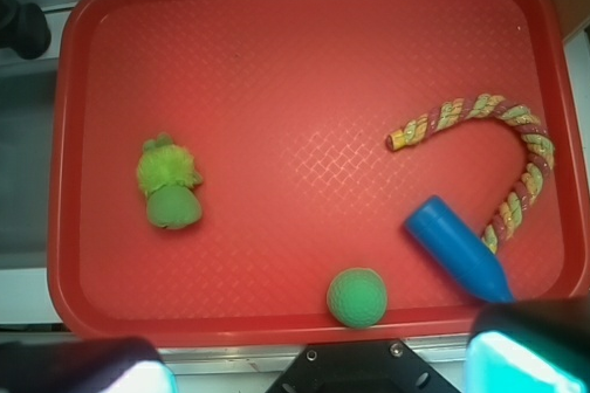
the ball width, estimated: 1.6 inches
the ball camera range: 9.9 inches
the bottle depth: 10.3 inches
